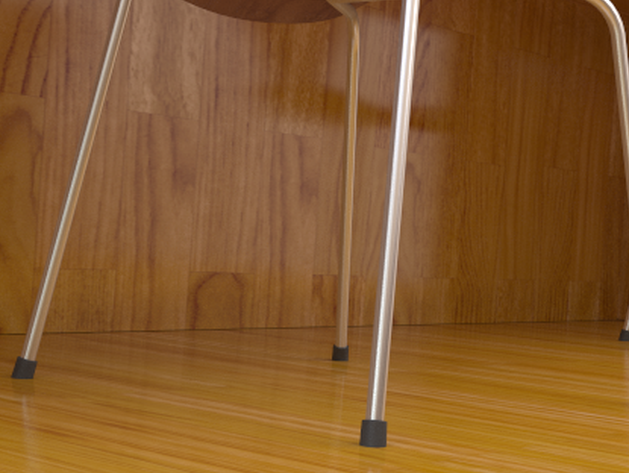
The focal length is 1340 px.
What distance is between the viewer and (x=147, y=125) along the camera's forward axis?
159 cm

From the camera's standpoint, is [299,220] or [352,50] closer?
[352,50]

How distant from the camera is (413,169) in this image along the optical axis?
2.00 m

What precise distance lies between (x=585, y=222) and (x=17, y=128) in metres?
1.25

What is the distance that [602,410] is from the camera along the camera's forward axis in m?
1.12

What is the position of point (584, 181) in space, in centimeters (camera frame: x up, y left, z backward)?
(10, -48, -239)

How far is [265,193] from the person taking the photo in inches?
69.1

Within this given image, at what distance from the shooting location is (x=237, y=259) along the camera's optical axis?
1720mm

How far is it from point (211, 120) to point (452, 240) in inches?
22.0

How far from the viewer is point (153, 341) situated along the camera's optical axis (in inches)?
58.2

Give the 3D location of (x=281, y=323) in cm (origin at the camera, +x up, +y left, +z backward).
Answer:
(-12, 4, -179)

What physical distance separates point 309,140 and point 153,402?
33.9 inches

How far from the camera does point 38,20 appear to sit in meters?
1.46

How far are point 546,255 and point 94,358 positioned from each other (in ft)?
3.94

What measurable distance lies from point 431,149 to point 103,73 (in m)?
0.99

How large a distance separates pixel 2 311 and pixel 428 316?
0.79m

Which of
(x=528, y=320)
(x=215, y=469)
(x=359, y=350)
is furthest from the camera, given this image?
(x=528, y=320)

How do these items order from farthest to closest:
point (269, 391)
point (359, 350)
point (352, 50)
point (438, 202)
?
1. point (438, 202)
2. point (359, 350)
3. point (352, 50)
4. point (269, 391)

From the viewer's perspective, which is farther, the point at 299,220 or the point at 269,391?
the point at 299,220

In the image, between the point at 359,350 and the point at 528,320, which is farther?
the point at 528,320

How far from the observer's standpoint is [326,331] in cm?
179

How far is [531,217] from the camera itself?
2.26 meters

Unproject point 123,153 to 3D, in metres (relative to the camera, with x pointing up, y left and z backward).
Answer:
(0.10, 0.22, -1.57)
